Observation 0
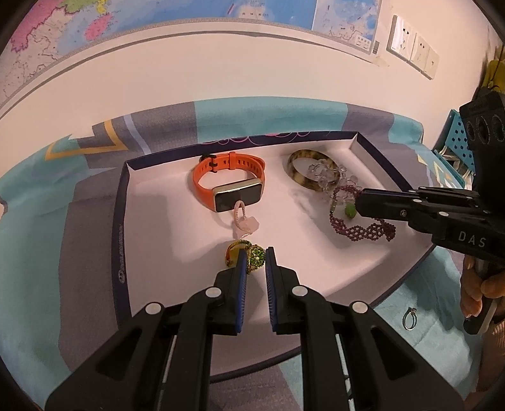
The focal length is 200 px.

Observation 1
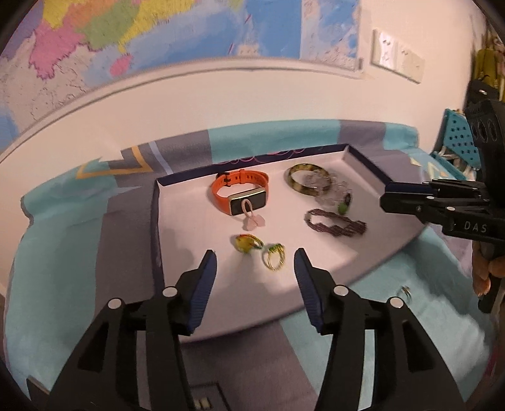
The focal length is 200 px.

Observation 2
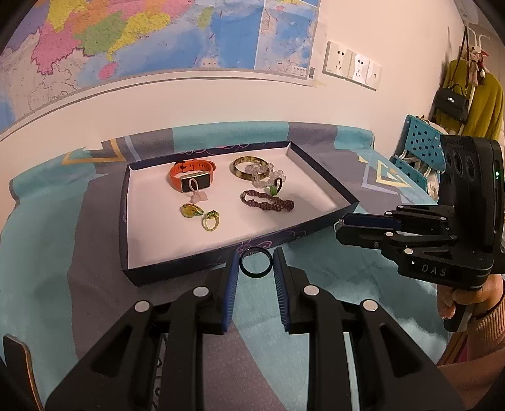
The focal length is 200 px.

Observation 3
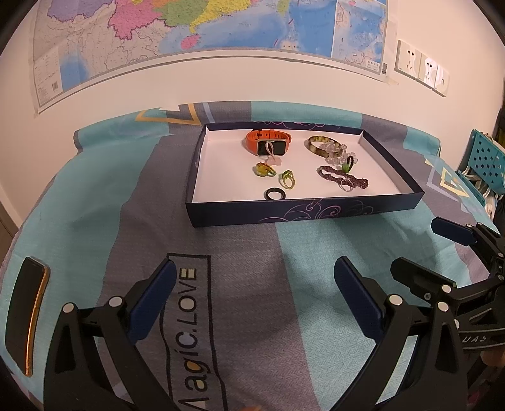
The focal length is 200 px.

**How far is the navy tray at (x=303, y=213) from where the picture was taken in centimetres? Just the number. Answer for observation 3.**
19

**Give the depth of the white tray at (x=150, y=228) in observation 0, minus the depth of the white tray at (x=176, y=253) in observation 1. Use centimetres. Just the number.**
-3

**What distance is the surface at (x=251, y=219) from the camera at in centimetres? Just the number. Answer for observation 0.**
16

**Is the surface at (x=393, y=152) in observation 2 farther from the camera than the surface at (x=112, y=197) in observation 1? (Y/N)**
Y.

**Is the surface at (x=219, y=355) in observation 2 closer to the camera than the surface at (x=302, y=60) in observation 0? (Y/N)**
Y.

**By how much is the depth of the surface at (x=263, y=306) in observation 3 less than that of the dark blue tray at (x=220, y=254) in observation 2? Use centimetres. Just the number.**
4

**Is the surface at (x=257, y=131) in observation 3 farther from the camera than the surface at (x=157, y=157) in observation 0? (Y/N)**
Y.

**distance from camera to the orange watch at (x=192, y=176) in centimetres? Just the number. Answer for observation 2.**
25

